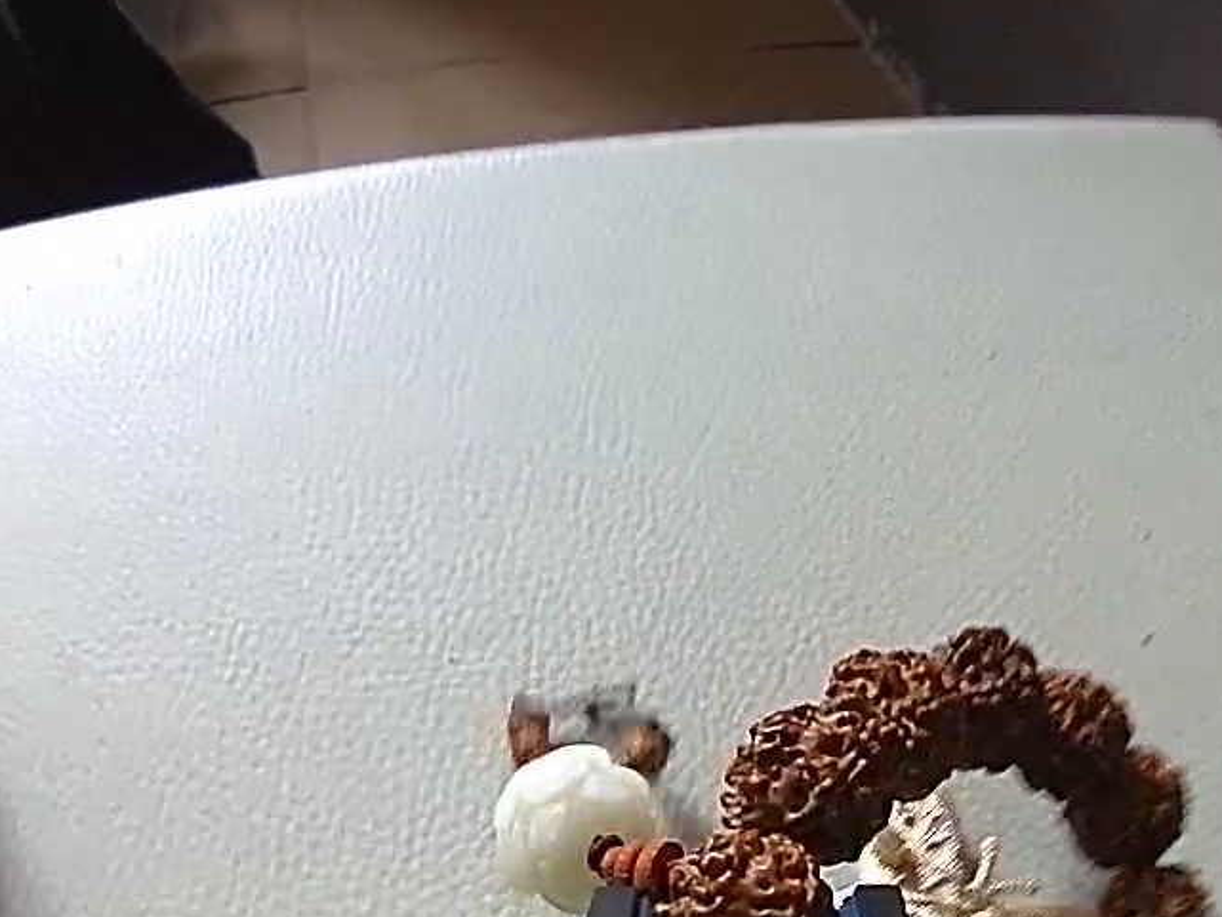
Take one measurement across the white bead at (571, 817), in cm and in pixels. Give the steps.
Actual span ≈ 2.1 cm
Edges: (504, 880), (626, 767)
Apparent span = √((626 - 504)² + (880 - 767)²) = 166 px
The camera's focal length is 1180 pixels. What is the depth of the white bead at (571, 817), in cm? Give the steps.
Distance from the camera = focal length × actual span / apparent span = 1180 × 2.1 / 166 = 14.9 cm
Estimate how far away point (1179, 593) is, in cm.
20.5
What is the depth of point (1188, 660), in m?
0.197
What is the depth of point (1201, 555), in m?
0.210
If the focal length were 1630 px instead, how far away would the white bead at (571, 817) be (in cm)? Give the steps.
Distance from the camera = focal length × actual span / apparent span = 1630 × 2.1 / 166 = 20.6 cm
